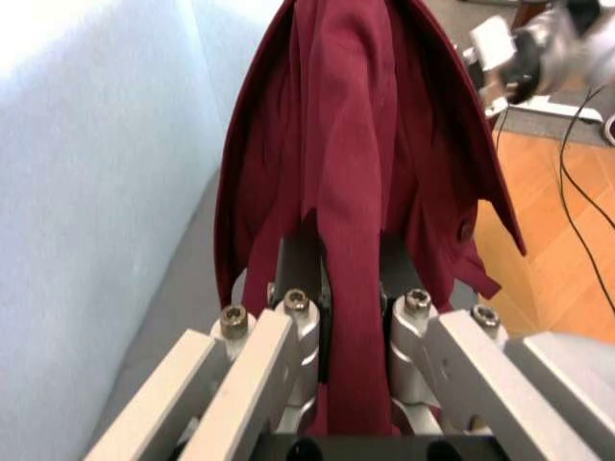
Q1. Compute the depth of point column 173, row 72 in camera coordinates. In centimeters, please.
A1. That's 57.8 cm.

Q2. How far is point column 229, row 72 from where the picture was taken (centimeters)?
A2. Approximately 65.9 cm.

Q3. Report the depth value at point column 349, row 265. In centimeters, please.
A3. The camera is 10.2 cm from point column 349, row 265.

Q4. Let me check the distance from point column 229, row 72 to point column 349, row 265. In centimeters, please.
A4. I get 63.9 cm.

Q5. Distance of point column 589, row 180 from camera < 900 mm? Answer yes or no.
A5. no

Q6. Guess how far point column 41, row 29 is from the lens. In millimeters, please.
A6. 378 mm from the camera.

